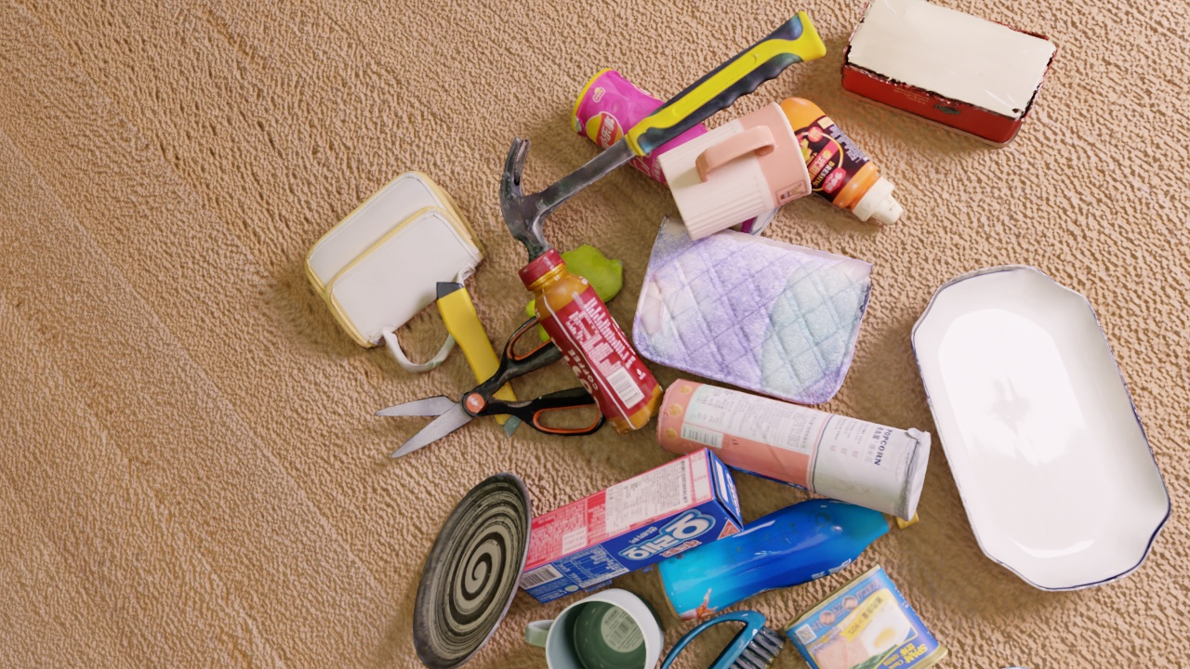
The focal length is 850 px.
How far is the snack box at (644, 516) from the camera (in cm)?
73.1
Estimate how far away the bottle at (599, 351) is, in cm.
76.4
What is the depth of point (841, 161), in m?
0.749
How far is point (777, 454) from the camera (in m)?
0.679
